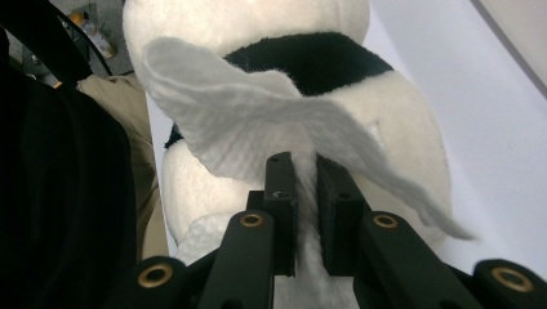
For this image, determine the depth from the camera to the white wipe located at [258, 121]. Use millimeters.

107 millimeters

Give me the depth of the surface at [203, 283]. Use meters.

0.062 meters

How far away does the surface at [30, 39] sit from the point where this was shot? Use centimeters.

44.6 centimeters

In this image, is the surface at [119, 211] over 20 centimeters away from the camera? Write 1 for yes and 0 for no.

1

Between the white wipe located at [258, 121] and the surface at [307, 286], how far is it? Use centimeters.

5.9 centimeters

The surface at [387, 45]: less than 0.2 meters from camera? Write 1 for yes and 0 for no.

0

